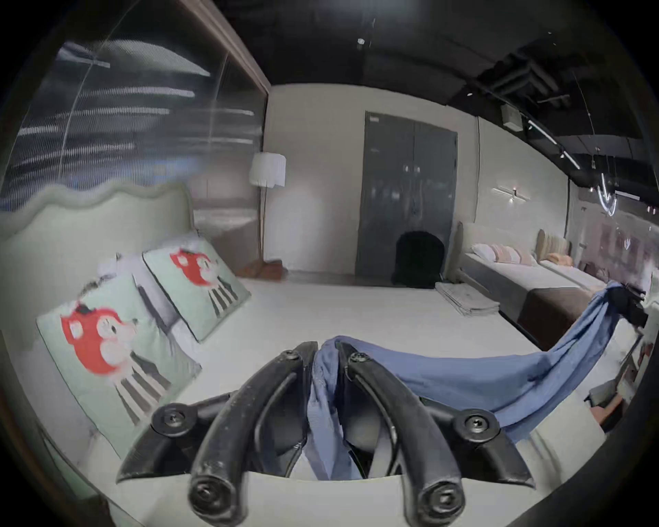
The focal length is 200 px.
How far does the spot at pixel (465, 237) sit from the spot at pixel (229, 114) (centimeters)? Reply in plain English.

The vector from the spot at pixel (229, 114) to the spot at pixel (465, 237) has a length of 329 centimeters.

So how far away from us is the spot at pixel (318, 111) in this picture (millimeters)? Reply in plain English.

The spot at pixel (318, 111) sits 2135 millimeters from the camera.

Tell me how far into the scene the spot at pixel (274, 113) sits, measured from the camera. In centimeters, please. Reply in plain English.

Seen from the camera, the spot at pixel (274, 113) lies at a depth of 215 centimeters.

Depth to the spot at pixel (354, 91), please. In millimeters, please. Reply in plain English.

Seen from the camera, the spot at pixel (354, 91) lies at a depth of 2014 millimeters.

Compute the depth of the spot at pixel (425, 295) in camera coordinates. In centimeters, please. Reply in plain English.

Looking through the camera, the spot at pixel (425, 295) is about 108 centimeters away.

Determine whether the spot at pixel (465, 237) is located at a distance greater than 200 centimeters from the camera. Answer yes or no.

Yes.

